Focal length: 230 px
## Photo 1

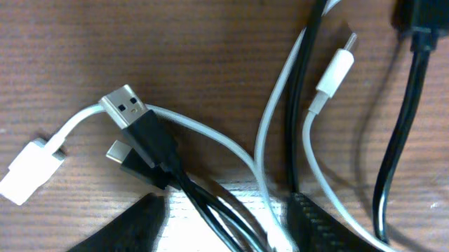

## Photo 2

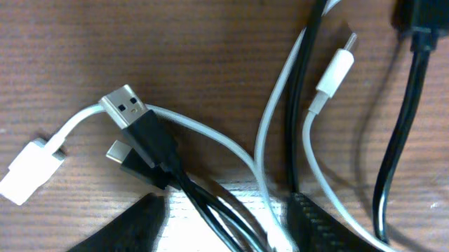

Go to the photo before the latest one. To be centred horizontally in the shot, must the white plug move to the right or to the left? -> right
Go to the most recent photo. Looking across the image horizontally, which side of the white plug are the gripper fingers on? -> right
